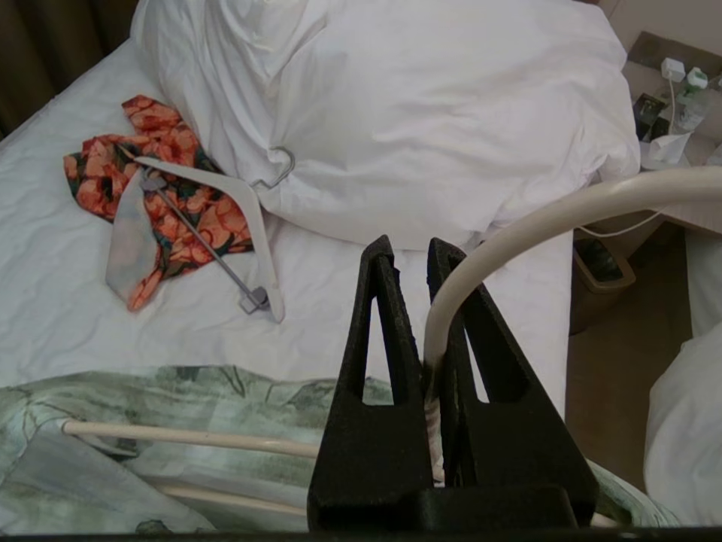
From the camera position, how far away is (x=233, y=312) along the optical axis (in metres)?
0.84

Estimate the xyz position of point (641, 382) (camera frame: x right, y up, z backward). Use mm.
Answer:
(892, -356, -1510)

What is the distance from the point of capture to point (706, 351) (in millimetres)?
1025

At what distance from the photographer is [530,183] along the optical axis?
90.0 cm

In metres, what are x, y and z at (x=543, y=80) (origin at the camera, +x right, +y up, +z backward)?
(0.337, 0.353, -0.887)

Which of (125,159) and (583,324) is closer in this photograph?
(125,159)

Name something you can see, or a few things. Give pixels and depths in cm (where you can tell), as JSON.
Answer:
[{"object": "orange floral garment", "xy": [153, 201], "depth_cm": 91.8}, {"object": "bin", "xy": [598, 272], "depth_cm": 147.2}, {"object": "nightstand", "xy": [706, 209]}, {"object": "thick white hanger", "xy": [256, 225]}]

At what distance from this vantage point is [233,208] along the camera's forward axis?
0.92 metres

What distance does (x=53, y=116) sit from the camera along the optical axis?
3.413 feet

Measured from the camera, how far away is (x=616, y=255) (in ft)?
4.72

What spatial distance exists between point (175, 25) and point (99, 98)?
24.6 centimetres

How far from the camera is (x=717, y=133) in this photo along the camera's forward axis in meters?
1.48

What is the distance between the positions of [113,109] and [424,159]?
707 mm

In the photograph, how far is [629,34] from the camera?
1.36 metres

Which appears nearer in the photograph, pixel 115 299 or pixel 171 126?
pixel 115 299

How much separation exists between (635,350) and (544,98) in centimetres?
107.5

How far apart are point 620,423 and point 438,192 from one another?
104.5 cm

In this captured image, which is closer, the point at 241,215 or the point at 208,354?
the point at 208,354
